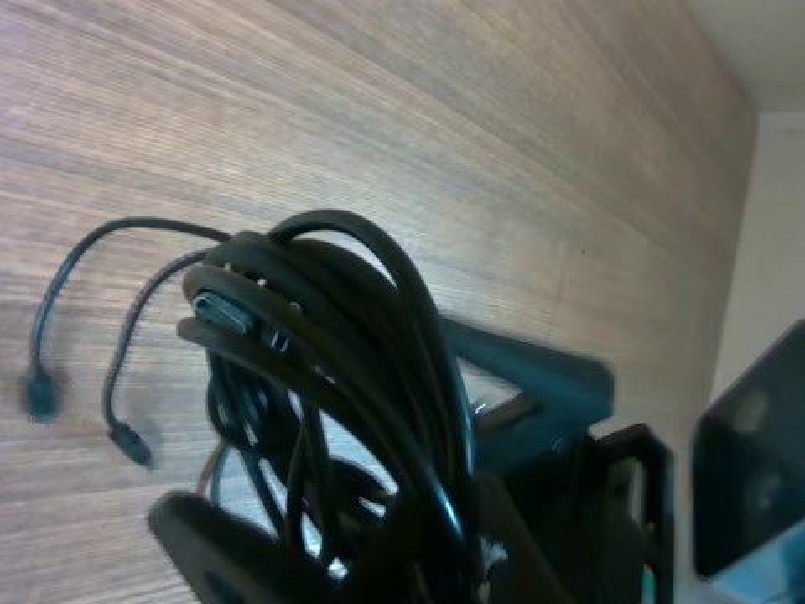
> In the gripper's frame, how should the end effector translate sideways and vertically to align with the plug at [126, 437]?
left by 14.5 cm, then down by 8.5 cm
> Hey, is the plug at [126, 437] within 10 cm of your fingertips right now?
nope
